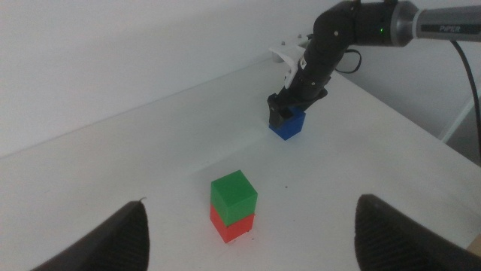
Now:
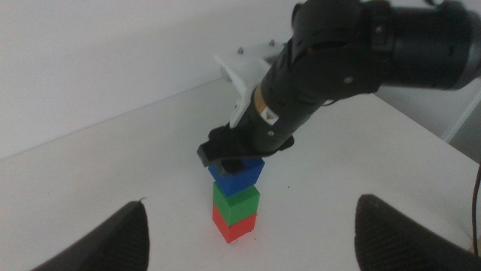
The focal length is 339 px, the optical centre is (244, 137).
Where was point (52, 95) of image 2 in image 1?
[50, 96]
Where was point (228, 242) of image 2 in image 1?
[226, 241]
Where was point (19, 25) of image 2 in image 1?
[18, 26]
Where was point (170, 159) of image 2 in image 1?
[168, 159]
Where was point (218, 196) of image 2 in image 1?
[216, 196]
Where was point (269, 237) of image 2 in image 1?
[267, 237]
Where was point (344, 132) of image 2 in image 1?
[342, 133]
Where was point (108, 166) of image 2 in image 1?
[106, 166]
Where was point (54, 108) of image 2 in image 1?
[52, 108]
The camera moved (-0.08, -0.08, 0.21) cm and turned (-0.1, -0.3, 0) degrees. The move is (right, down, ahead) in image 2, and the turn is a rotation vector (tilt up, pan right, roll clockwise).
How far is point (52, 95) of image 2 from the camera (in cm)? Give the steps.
In image 1: (50, 96)
Lens distortion: small
Without the rotation = (50, 96) rotated by (0.1, 0.3, 0) degrees = (52, 96)
Shift in y = 96 - 95 = 1 px, too small to triangulate
Depth by eye ~ 59.7 cm
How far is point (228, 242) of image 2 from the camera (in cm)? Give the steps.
In image 1: (226, 241)
Lens distortion: small
Without the rotation = (226, 241) rotated by (0.1, 0.3, 0) degrees = (228, 240)
Shift in y = 240 - 242 = -2 px, too small to triangulate
Depth by eye ~ 52.9 cm
